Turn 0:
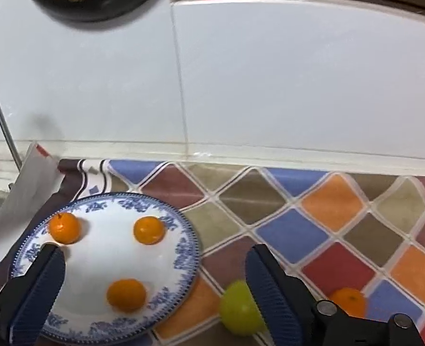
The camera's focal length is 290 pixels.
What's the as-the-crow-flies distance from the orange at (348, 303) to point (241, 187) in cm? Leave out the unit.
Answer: 20.4
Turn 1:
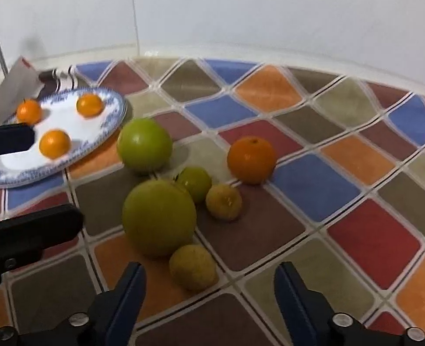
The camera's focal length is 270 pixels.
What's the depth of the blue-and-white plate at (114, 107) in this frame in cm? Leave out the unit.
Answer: 32.5
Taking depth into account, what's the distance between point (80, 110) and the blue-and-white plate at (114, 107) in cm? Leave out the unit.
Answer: 4.6
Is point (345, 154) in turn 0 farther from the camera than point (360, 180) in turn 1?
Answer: yes
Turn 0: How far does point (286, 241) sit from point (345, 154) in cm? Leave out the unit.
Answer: 14.6
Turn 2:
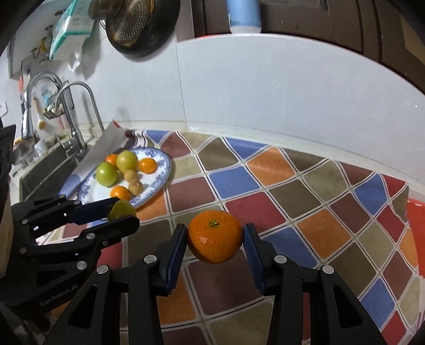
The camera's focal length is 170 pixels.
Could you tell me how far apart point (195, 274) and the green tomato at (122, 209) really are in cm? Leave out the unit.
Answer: 10.8
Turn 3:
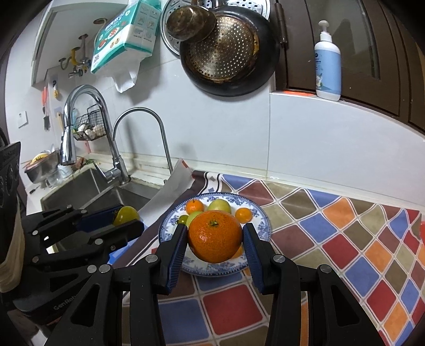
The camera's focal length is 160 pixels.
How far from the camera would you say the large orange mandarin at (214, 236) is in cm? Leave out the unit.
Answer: 10.6
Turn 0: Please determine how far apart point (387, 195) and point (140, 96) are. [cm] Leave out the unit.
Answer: 35.8
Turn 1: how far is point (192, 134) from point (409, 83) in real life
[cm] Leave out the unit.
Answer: 33.4
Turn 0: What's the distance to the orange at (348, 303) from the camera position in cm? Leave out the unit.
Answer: 22.3
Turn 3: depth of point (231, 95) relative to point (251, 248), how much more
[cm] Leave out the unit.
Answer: 23.3
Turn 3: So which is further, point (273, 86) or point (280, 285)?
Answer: point (273, 86)
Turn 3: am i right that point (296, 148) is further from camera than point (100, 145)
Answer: no
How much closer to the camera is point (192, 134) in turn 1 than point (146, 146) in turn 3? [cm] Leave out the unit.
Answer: 26.2
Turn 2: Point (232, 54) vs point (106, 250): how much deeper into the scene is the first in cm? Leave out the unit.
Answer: 5.3
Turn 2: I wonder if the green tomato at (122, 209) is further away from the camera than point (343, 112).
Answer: no
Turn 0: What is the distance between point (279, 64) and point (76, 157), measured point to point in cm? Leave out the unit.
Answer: 32.3
